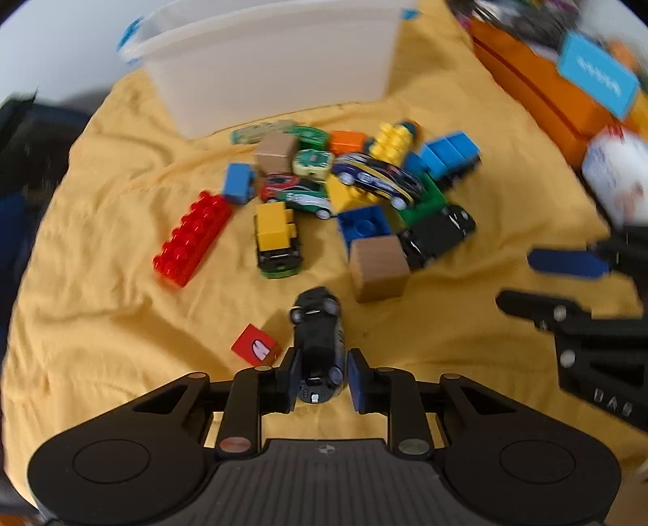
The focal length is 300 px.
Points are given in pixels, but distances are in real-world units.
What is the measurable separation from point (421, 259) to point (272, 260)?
9.4 cm

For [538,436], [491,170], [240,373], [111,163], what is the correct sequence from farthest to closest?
1. [111,163]
2. [491,170]
3. [240,373]
4. [538,436]

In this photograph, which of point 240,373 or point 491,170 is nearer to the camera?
point 240,373

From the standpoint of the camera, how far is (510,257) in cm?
19.2

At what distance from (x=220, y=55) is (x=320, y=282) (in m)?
0.22

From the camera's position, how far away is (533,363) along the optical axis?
0.516 ft

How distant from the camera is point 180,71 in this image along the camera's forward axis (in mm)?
192

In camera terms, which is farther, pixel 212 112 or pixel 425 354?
pixel 212 112

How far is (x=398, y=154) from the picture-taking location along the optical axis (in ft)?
0.69

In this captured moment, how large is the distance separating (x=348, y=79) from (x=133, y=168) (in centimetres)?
24.3

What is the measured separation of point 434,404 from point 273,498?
0.06 meters

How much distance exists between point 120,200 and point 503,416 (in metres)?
0.32

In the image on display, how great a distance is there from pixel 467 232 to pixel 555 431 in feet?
0.53

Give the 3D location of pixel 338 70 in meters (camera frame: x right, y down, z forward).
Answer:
(0.015, -0.215, 0.242)

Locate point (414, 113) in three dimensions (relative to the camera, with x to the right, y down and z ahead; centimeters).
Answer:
(9.4, -17.9, 26.1)

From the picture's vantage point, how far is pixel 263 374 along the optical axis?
0.330 ft

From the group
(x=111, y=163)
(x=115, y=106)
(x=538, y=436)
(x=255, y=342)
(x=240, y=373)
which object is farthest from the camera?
(x=115, y=106)

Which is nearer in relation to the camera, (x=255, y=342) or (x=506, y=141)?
(x=255, y=342)

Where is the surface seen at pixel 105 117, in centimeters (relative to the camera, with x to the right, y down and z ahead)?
(-30.8, -24.1, 29.2)

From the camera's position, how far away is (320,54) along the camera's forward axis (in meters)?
0.22

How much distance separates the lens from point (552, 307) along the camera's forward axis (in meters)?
0.11

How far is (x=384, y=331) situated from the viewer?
6.98 inches

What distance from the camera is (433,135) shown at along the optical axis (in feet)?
0.83
